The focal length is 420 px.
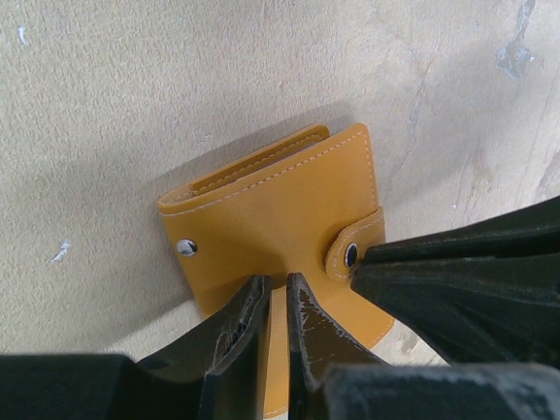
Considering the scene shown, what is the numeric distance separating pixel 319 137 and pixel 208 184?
48mm

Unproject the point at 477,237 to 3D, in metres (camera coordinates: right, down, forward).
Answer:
(0.065, 0.009, 0.133)

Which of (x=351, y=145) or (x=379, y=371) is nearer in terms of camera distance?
(x=379, y=371)

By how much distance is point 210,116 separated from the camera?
138 millimetres

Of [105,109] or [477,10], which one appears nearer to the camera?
[105,109]

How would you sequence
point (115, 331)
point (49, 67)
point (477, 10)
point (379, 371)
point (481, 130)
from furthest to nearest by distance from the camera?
point (481, 130) > point (477, 10) > point (115, 331) > point (49, 67) > point (379, 371)

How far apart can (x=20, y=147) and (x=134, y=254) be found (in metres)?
0.045

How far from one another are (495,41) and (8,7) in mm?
207

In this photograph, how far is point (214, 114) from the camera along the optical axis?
0.138m

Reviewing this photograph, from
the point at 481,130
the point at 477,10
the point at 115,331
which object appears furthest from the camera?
the point at 481,130

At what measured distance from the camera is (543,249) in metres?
0.122

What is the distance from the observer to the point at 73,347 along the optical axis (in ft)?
0.440

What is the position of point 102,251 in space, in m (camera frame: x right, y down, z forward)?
(-0.055, 0.013, 0.131)

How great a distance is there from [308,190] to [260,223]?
0.81 inches

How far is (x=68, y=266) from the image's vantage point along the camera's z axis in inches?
4.99

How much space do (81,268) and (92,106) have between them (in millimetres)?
48

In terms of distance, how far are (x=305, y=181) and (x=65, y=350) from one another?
94 mm

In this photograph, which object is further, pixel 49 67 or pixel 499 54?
pixel 499 54

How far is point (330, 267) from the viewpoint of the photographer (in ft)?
0.519

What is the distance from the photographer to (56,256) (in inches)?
4.89

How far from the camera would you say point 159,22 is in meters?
0.122

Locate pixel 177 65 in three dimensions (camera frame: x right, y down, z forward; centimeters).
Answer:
(-3.1, -4.4, 12.8)

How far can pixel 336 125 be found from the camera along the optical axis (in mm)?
167
